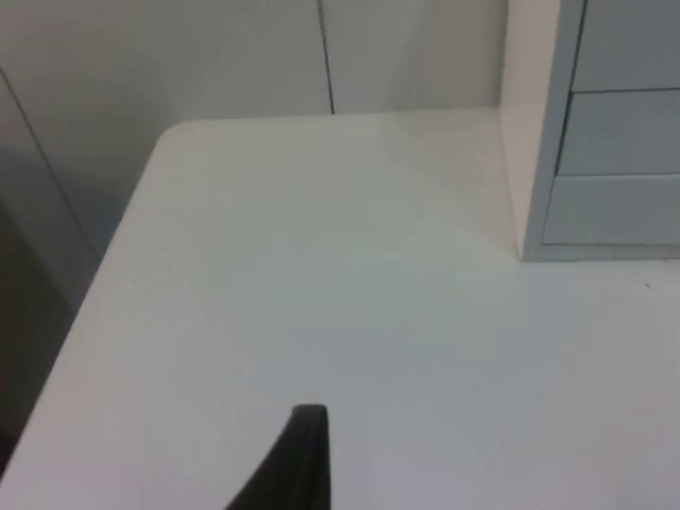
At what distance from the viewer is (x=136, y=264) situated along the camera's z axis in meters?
0.639

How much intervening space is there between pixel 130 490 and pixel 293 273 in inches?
9.23

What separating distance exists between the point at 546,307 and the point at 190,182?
405mm

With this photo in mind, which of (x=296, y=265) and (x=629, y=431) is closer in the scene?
(x=629, y=431)

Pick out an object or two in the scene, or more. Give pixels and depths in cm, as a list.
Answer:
- cabinet [536,139]: 51.6 cm

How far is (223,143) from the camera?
0.778 meters

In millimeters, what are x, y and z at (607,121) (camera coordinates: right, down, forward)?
(195, -107, 487)

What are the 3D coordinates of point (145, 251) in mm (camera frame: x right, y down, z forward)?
(-198, -15, 651)

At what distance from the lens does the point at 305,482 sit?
89 millimetres

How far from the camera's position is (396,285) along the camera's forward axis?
1.930 ft

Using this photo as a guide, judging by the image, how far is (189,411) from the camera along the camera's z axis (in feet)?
1.673

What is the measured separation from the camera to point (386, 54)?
0.750 metres

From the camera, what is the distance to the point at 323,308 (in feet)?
1.888

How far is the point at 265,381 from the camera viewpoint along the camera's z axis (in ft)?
1.719

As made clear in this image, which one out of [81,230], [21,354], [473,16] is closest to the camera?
[473,16]

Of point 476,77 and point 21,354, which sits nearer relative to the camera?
point 476,77

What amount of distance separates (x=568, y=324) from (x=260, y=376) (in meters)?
0.256

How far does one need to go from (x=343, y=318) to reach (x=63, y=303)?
689 mm
